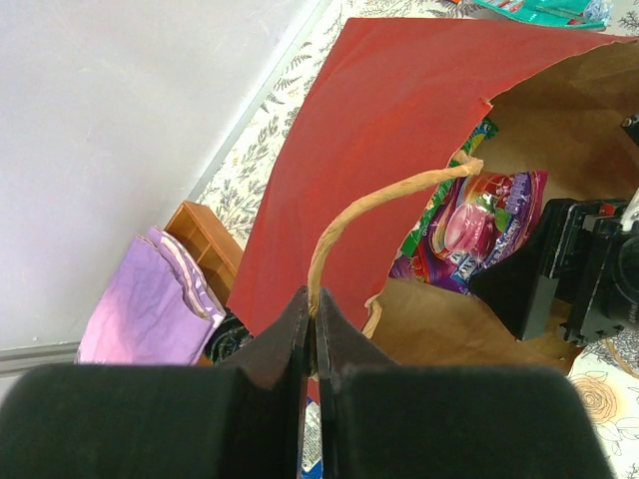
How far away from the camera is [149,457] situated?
0.096 feet

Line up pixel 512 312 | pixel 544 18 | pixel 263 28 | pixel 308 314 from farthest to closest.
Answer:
pixel 263 28 → pixel 544 18 → pixel 512 312 → pixel 308 314

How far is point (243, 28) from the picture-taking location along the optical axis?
0.506 meters

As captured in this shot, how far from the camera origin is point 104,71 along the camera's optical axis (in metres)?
0.432

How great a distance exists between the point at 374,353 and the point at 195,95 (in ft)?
1.736

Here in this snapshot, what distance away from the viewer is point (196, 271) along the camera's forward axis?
50.3cm

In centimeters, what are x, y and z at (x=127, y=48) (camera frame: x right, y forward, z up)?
(-22.0, 43.2, 22.1)

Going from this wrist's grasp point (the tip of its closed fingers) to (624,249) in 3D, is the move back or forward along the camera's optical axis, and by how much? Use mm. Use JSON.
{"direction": "forward", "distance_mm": 81}

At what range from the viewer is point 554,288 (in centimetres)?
25.9

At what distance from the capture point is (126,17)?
1.352 feet

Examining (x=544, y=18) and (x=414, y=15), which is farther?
(x=414, y=15)

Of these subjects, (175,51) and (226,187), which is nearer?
(175,51)

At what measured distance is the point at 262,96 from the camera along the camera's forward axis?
22.30 inches

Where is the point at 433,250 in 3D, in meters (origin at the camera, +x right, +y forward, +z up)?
(0.110, 0.382, -0.006)

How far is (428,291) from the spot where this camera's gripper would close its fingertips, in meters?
0.284

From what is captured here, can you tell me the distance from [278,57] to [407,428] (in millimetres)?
605

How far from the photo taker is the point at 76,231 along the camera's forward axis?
21.34 inches

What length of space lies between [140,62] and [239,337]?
344 mm

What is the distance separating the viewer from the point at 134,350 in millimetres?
498

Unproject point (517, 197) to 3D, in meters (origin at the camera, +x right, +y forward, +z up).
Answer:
(0.181, 0.357, 0.044)

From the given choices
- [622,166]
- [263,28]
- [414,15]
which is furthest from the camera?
[263,28]

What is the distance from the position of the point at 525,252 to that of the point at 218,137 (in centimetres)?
47.1

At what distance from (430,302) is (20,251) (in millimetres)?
526

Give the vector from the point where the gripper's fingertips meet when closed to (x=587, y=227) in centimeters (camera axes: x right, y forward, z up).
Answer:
(16.8, 8.8, 3.0)

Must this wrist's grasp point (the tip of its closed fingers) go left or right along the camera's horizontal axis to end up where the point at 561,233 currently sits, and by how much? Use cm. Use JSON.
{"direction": "right", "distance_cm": 15.1}

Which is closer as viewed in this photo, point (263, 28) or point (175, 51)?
point (175, 51)

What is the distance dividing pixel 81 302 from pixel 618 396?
0.720 m
